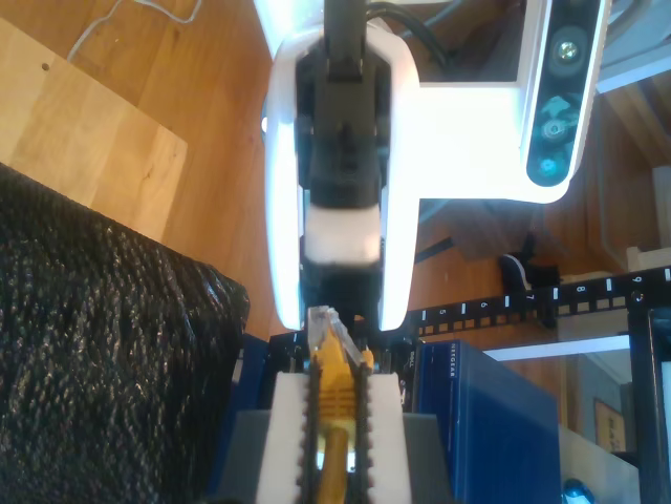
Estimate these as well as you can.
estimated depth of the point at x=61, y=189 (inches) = 25.9
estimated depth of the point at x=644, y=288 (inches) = 19.8
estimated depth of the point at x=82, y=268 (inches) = 21.3
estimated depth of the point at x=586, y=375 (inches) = 146.5
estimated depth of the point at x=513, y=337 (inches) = 113.1
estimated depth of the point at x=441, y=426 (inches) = 22.3
